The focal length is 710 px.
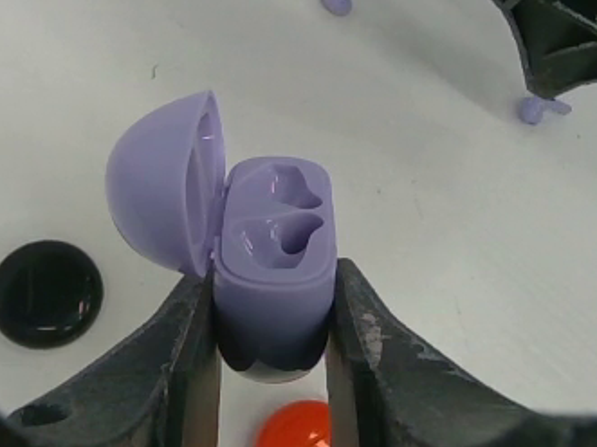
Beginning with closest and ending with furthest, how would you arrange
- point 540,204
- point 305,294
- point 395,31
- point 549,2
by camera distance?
point 305,294
point 549,2
point 540,204
point 395,31

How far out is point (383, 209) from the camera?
0.37 metres

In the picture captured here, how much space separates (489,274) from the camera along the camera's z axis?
14.33 inches

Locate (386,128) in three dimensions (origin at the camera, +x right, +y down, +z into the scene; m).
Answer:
(0.048, -0.052, 0.387)

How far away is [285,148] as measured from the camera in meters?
0.37

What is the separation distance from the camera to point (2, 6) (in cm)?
37.7

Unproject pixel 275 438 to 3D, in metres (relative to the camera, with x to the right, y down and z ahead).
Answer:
(-0.010, 0.090, 0.299)

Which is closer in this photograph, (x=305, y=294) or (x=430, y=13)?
(x=305, y=294)

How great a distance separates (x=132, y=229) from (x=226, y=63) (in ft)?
0.95

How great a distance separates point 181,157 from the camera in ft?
0.36

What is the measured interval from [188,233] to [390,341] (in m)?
0.03

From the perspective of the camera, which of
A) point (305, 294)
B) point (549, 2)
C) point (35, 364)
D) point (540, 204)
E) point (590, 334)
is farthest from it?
point (540, 204)

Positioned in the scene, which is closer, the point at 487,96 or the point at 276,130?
the point at 276,130

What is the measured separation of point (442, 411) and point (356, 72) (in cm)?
34.0

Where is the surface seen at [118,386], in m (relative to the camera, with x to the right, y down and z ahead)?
(-0.022, 0.019, 0.085)

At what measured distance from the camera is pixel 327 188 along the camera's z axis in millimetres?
129

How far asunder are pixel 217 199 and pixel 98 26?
292 millimetres

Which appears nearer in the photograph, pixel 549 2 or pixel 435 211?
pixel 549 2

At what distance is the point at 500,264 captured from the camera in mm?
367

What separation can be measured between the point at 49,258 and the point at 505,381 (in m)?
0.22

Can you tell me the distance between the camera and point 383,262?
0.36 metres

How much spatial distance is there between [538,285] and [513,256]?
0.02m

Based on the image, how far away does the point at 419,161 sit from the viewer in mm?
382
